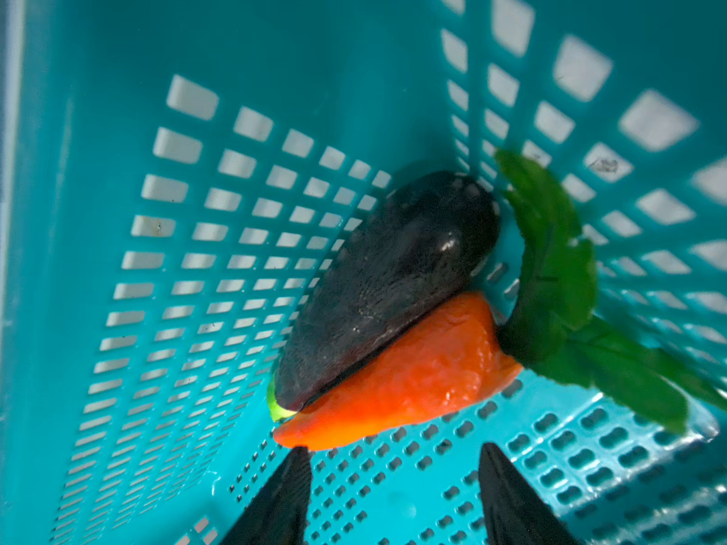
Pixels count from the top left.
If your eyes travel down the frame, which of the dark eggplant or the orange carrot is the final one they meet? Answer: the orange carrot
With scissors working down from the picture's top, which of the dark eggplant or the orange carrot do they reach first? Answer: the dark eggplant
